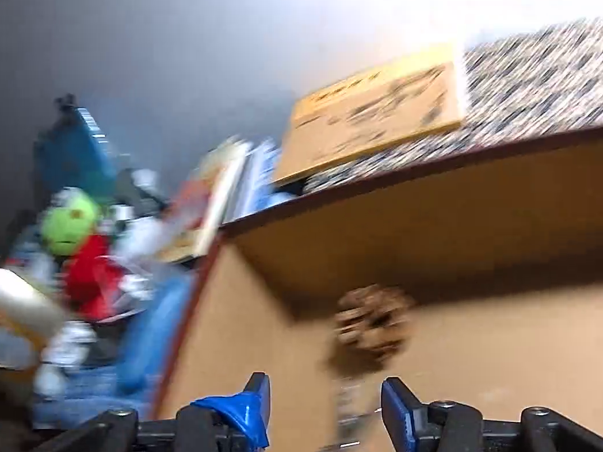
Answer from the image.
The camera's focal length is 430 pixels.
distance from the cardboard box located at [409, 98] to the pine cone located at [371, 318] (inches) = 11.6
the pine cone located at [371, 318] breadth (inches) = 1.9
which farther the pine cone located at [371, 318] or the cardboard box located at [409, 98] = cardboard box
